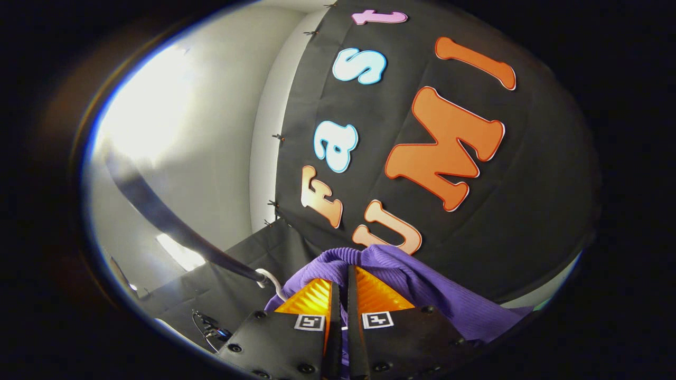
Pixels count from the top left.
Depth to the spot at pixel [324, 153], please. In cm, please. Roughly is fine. That's 76 centimetres.
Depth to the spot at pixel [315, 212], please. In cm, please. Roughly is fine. That's 92 centimetres.
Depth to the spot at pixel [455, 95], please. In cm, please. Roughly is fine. That's 34 centimetres.
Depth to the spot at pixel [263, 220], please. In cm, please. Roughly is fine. That's 131 centimetres.
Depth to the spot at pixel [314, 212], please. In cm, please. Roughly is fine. That's 92 centimetres.
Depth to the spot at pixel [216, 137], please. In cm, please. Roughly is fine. That's 88 centimetres.
